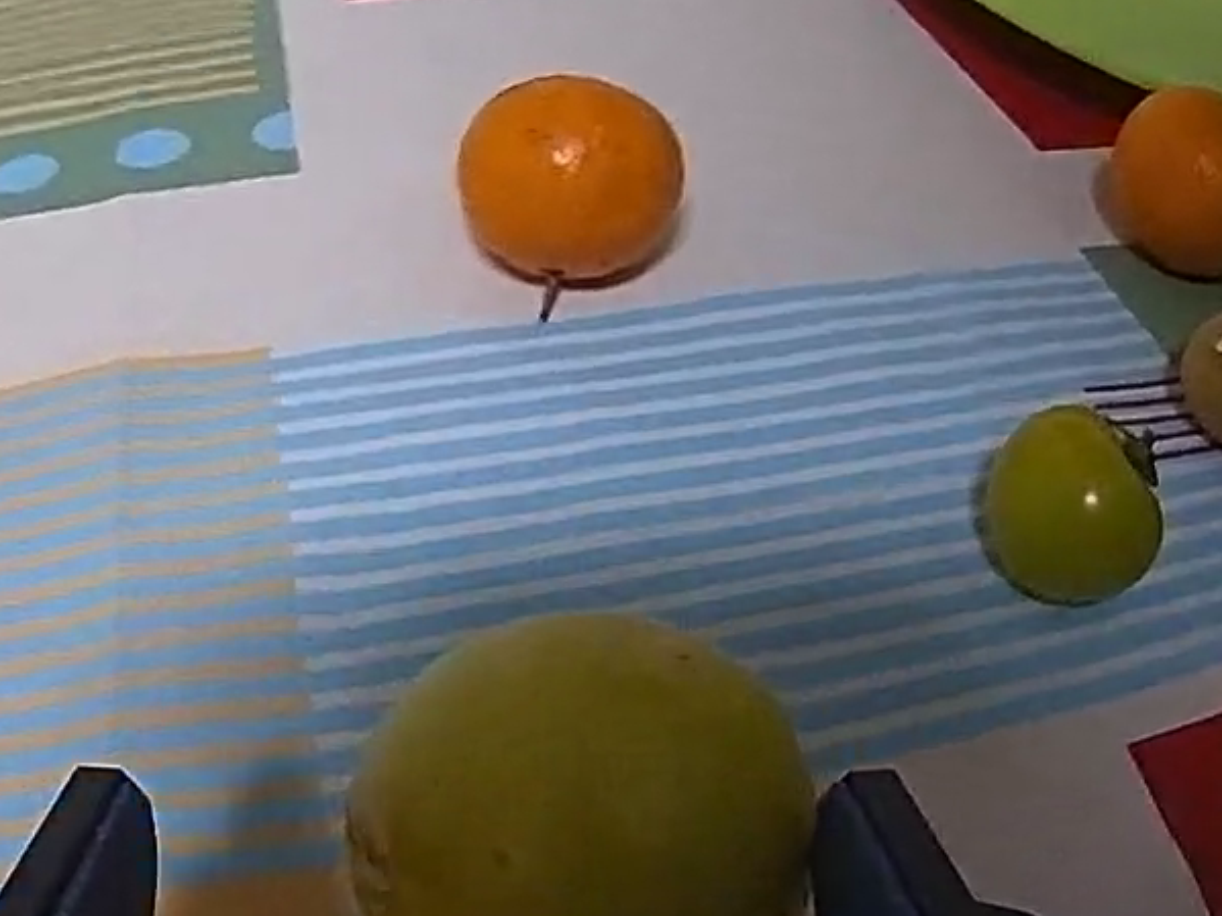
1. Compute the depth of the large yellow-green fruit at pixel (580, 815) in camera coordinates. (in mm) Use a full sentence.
The large yellow-green fruit at pixel (580, 815) is at a depth of 106 millimeters.
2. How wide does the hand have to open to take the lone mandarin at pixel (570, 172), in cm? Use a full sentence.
The width across the lone mandarin at pixel (570, 172) works out to 4.1 centimeters.
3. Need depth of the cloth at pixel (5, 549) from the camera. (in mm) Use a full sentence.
The distance from the camera to the cloth at pixel (5, 549) is 191 millimeters.
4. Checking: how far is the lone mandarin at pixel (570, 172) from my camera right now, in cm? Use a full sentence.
The lone mandarin at pixel (570, 172) sits 21.0 centimeters from the camera.
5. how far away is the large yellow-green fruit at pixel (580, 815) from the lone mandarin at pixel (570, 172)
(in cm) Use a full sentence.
distance from the lone mandarin at pixel (570, 172) to the large yellow-green fruit at pixel (580, 815) is roughly 13.2 centimeters
